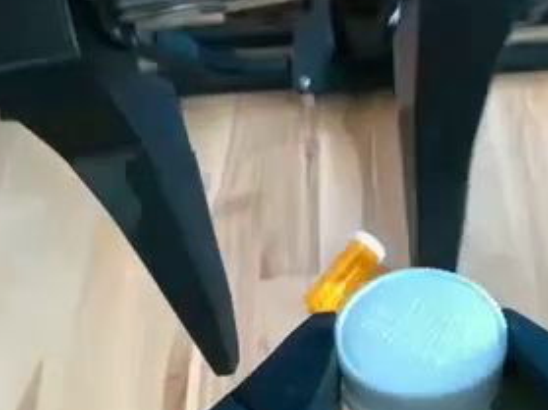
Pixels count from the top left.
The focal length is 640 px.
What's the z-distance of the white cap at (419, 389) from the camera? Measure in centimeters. About 8.4 cm.
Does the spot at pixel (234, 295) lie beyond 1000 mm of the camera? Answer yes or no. No.
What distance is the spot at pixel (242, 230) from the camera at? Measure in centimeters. About 48.5 cm.
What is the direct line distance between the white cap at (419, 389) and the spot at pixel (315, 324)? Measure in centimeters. About 2.0 cm.
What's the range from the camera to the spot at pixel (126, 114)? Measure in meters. About 0.139 m.
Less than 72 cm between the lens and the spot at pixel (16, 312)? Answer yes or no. Yes.
